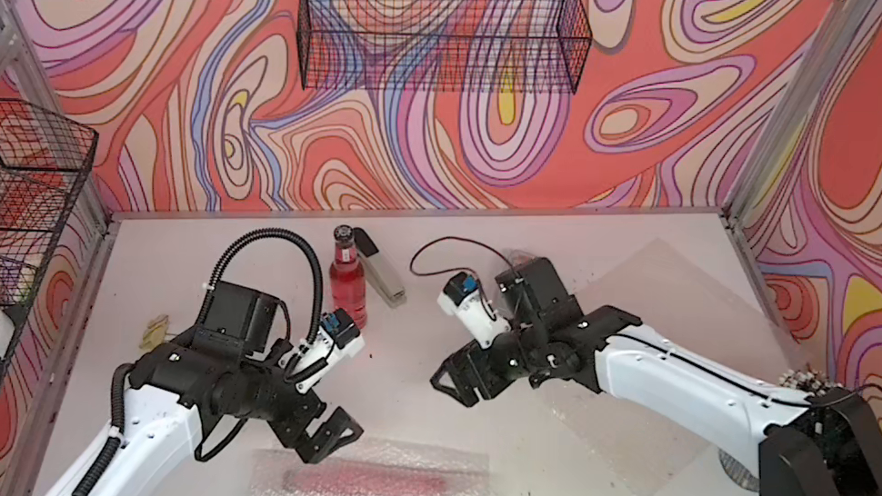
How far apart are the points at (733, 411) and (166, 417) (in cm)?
44.2
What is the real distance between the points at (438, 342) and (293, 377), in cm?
38.5
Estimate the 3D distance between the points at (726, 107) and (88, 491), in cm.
109.1
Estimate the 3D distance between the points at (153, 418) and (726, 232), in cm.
107.4
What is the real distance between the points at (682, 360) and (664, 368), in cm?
1.7
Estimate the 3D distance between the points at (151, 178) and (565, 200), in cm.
76.4
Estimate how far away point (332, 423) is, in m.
0.700
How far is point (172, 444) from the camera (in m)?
0.533
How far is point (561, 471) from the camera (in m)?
0.927
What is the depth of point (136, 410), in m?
0.529
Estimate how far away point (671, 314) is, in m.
1.078
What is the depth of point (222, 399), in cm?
57.8
